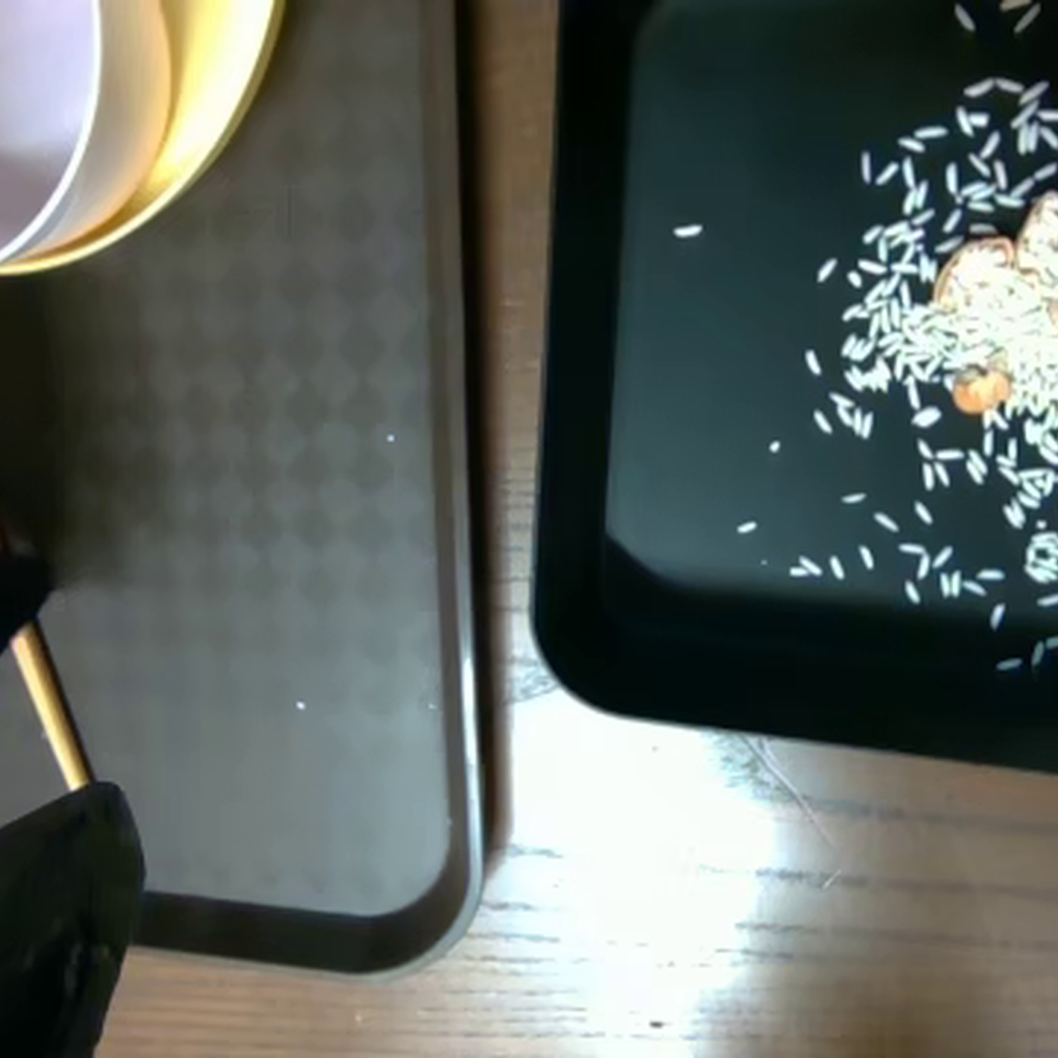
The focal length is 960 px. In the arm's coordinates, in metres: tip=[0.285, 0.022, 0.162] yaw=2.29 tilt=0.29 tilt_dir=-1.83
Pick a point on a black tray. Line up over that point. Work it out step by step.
Black tray: pixel (733, 98)
Where the gripper would land: (705, 537)
Gap right in the picture ~ 0.005 m
Gap up in the picture ~ 0.112 m
Picture right, in the arm's axes = (cos(yaw), sin(yaw)) = (cos(2.29), sin(2.29)) = (-0.659, 0.752)
Picture up, in the arm's axes = (-sin(yaw), cos(yaw)) = (-0.752, -0.659)
Move = gap right * picture right + gap up * picture up = 0.005 * (-0.659, 0.752) + 0.112 * (-0.752, -0.659) = (-0.088, -0.070) m
Target = tip + move = (0.285, 0.022) + (-0.088, -0.070) = (0.197, -0.048) m
Distance to move = sqrt((-0.088)**2 + (-0.070)**2) = 0.112 m
Already lined up (within 0.02 m)? 0.112 >= 0.02, so no
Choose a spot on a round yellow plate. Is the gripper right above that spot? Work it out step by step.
Round yellow plate: pixel (230, 74)
Where the gripper would land: (705, 537)
Gap right in the picture ~ -0.118 m
Gap up in the picture ~ 0.118 m
Picture right, in the arm's axes = (cos(yaw), sin(yaw)) = (cos(2.29), sin(2.29)) = (-0.659, 0.752)
Picture up, in the arm's axes = (-sin(yaw), cos(yaw)) = (-0.752, -0.659)
Move = gap right * picture right + gap up * picture up = -0.118 * (-0.659, 0.752) + 0.118 * (-0.752, -0.659) = (-0.011, -0.166) m
Target = tip + move = (0.285, 0.022) + (-0.011, -0.166) = (0.274, -0.144) m
Distance to move = sqrt((-0.011)**2 + (-0.166)**2) = 0.166 m
Lined up (within 0.02 m)? 0.166 >= 0.02, so no
